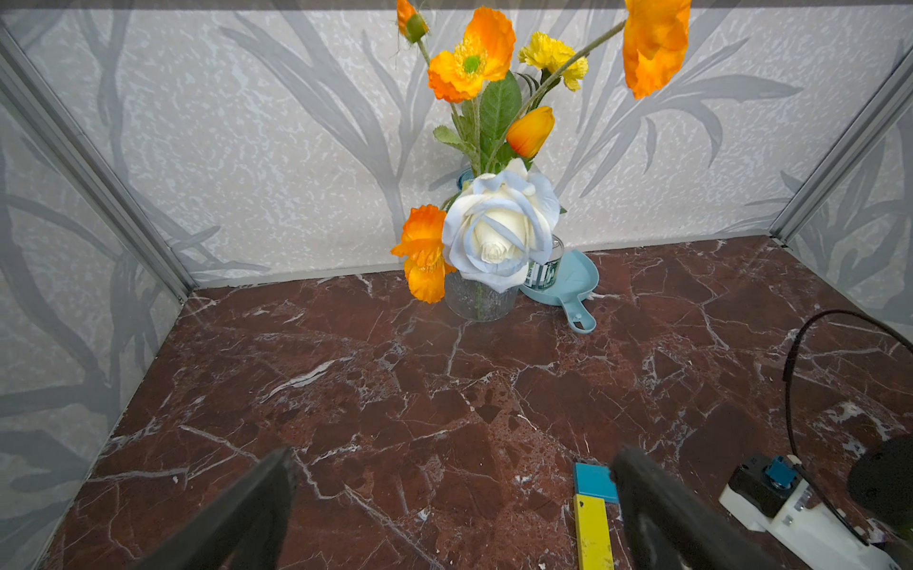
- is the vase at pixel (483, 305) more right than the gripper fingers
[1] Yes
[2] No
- 1
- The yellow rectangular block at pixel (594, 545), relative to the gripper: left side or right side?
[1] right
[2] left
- 1
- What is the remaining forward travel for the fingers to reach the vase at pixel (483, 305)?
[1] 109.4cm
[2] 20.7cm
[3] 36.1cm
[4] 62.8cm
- 3
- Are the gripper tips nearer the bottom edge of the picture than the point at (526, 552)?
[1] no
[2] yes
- 1
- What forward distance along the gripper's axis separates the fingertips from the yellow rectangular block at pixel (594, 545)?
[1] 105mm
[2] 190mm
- 1
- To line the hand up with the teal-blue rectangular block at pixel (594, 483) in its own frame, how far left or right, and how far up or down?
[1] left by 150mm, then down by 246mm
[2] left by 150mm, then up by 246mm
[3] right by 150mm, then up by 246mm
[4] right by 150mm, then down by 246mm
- 4
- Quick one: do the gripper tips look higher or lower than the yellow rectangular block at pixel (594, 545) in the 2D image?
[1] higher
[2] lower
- 1
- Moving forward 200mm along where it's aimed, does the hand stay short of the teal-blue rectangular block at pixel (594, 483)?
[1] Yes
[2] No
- 2
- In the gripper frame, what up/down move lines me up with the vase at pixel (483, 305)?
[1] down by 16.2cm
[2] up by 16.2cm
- 1
